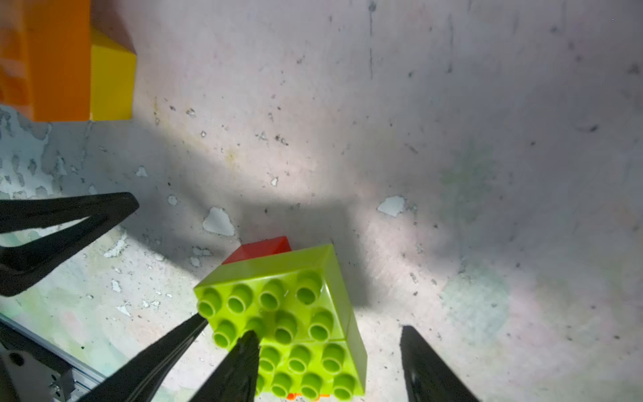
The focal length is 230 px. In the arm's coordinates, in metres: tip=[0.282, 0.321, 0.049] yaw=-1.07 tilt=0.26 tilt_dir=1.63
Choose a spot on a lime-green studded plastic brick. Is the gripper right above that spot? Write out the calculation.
Lime-green studded plastic brick: at (282, 295)
Where the gripper would land: (325, 336)
Gap right in the image: about -0.017 m
Gap up in the image: about 0.019 m
Image right, in the arm's axes = (cos(yaw), sin(yaw)) = (cos(-1.07), sin(-1.07)) = (0.480, -0.877)
Image up, in the arm's axes = (-sin(yaw), cos(yaw)) = (0.877, 0.480)
Move = gap right * image right + gap up * image up = -0.017 * (0.480, -0.877) + 0.019 * (0.877, 0.480) = (0.009, 0.024) m
New position = tip + move = (0.282, 0.321) + (0.009, 0.024) = (0.291, 0.345) m
Length of the move = sqrt(0.009^2 + 0.024^2) = 0.026 m
Lined up (within 0.02 m)? 0.026 >= 0.02, so no
